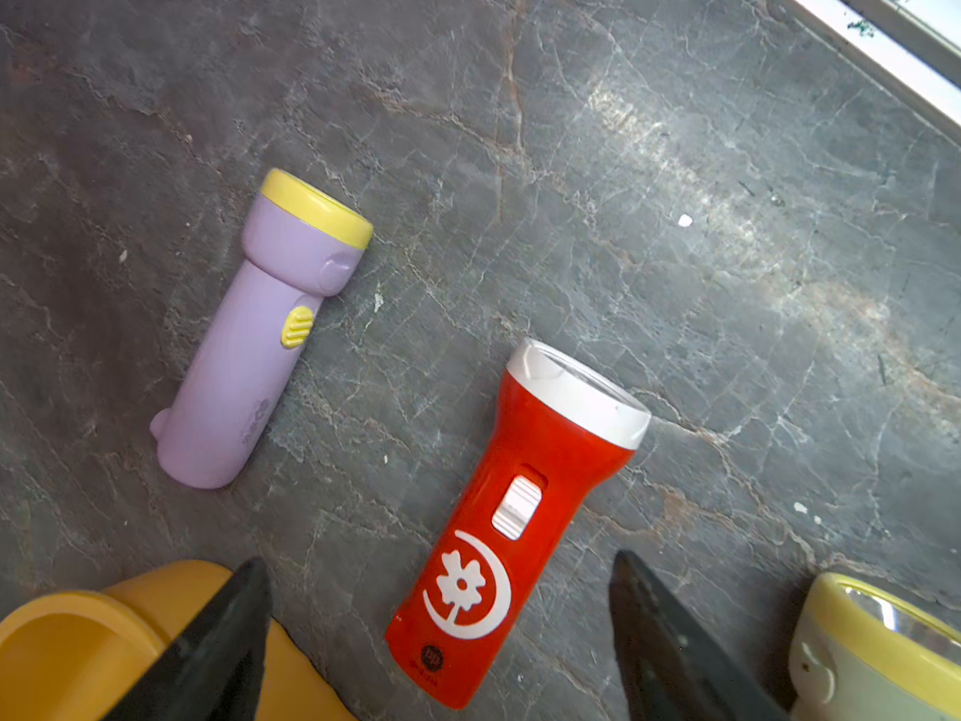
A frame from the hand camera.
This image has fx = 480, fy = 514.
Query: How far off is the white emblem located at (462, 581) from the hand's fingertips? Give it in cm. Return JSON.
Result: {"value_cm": 7.6}
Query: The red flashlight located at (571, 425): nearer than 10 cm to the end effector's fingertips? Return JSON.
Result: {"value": true}
